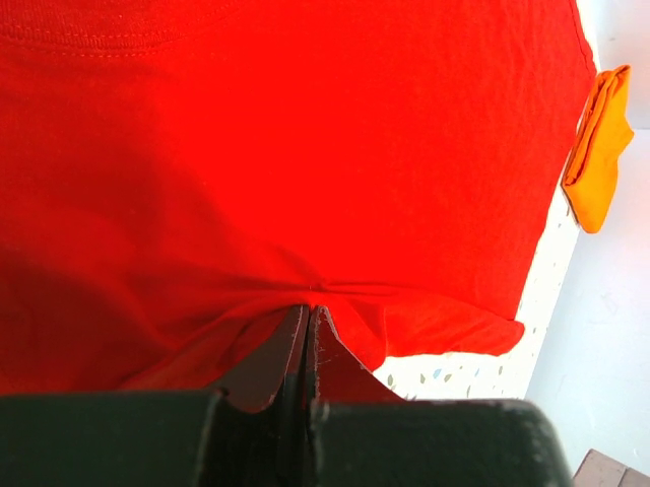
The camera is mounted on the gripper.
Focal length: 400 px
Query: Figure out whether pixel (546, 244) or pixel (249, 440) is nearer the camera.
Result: pixel (249, 440)
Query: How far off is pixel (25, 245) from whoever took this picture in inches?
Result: 5.1
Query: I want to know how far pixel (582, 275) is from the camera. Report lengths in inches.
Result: 29.4
